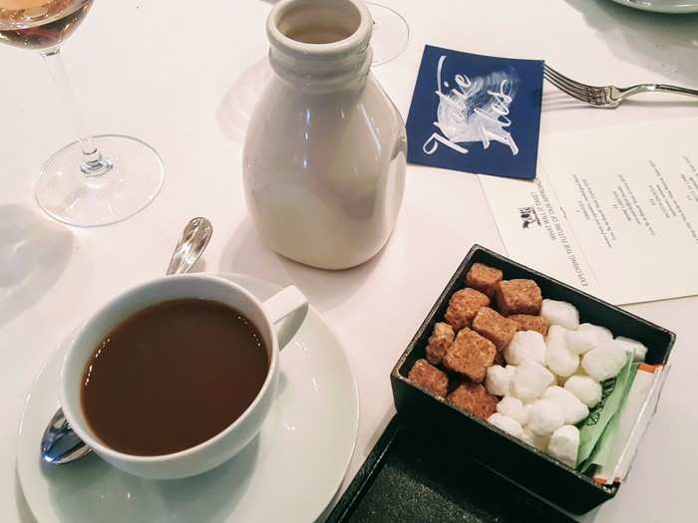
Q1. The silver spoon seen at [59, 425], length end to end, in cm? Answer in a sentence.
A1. The longest visible dimension of the silver spoon seen at [59, 425] is 13.3 cm.

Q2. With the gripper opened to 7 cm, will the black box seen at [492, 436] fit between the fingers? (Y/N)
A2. N

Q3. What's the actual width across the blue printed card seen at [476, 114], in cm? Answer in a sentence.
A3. A gripper closing on the blue printed card seen at [476, 114] needs an opening of about 8.4 cm.

